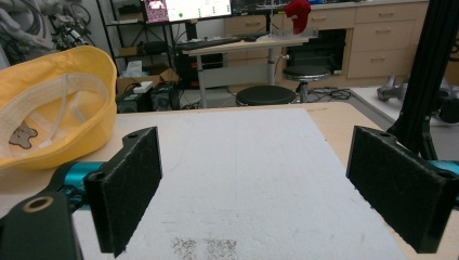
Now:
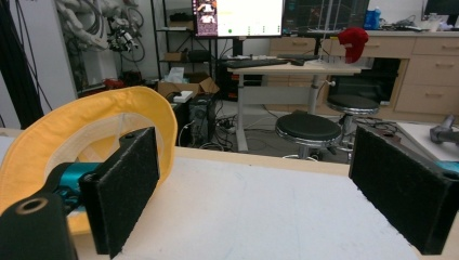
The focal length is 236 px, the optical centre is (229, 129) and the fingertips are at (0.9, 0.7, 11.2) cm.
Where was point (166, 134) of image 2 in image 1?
[107, 82]
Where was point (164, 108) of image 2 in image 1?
[103, 61]
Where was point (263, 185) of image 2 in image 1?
[209, 123]
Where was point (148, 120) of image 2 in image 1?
[91, 76]
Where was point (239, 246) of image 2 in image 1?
[184, 161]
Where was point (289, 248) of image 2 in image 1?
[228, 156]
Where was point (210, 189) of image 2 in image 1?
[160, 131]
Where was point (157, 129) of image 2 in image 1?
[100, 81]
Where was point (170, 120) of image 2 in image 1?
[110, 68]
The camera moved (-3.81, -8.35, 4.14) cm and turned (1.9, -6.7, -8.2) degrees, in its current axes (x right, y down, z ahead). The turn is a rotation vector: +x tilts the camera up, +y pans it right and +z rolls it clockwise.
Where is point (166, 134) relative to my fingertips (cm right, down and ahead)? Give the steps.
Same point in image 1: (107, 82)
Lens distortion: small
Without the rotation = (107, 82) rotated by (-1.9, 6.7, 8.2) degrees = (148, 78)
Shift in y = 78 - 134 = -56 px
Pixels from centre = 78 - 129 = -51 px
Depth = (focal length * move down - pixels from centre * move ahead) / shift = (236 * (-8.35) - (-51) * 4.14) / (-56) = (-1970.6 - (-211.14)) / (-56) = -1759.46 / (-56) = 31.4 cm
Right of the camera = (x - centre x) * depth / focal length = (166 - 229) * 31.4 / 236 = -8.4 cm
Down from the camera = (y - centre y) * depth / focal length = (134 - 129) * 31.4 / 236 = 0.7 cm
Offset = (right, down, depth) - fingertips = (-8.4, 0.7, 31.4) - (0.9, 0.7, 11.2) = (-9.3, 0.0, 20.2) cm
Is that point where the fingertips would close? no
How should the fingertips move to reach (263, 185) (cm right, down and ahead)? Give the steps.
Same point in image 1: (209, 123)
Lens distortion: small
Without the rotation = (209, 123) rotated by (-1.9, 6.7, 8.2) degrees = (237, 130)
Shift in y = 130 - 185 = -55 px
Pixels from centre = 130 - 129 = 1 px
Depth = (focal length * move down - pixels from centre * move ahead) / shift = (236 * (-8.35) - 1 * 4.14) / (-55) = (-1970.6 - 4.14) / (-55) = -1974.74 / (-55) = 35.9 cm
Right of the camera = (x - centre x) * depth / focal length = (263 - 229) * 35.9 / 236 = 5.2 cm
Down from the camera = (y - centre y) * depth / focal length = (185 - 129) * 35.9 / 236 = 8.5 cm
Offset = (right, down, depth) - fingertips = (5.2, 8.5, 35.9) - (0.9, 0.7, 11.2) = (4.3, 7.8, 24.7) cm
Is that point where the fingertips would close? no
